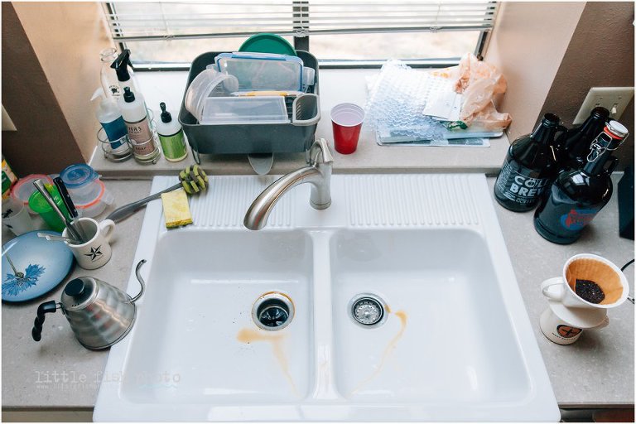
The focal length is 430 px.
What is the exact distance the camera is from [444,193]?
1.10 m

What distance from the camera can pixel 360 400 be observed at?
91 cm

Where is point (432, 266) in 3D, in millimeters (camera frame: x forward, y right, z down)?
(1104, 293, 138)

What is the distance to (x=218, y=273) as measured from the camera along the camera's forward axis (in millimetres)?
1103

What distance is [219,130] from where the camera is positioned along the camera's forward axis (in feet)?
3.33

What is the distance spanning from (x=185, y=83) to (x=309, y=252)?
2.35 ft

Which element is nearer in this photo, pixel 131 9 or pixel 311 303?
pixel 311 303

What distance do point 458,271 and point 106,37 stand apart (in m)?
1.18

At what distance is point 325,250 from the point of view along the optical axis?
1.01 m

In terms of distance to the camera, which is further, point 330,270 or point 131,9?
point 131,9

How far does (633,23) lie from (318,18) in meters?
0.80

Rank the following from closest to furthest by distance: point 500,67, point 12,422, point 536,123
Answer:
1. point 12,422
2. point 536,123
3. point 500,67

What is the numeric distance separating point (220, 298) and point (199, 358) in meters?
0.16

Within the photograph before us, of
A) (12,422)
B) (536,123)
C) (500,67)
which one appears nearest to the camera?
(12,422)

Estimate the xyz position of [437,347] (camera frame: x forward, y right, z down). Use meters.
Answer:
(0.98, 0.27, 0.31)

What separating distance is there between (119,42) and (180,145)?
49cm

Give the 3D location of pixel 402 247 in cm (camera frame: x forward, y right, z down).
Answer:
(108, 21, 9)

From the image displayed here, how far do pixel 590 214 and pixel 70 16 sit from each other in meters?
1.26

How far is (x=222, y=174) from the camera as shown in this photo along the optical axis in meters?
1.13

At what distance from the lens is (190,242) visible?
41.3 inches

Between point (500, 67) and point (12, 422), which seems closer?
point (12, 422)

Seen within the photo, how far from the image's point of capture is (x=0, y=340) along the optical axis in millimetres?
833

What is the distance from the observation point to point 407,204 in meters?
1.09
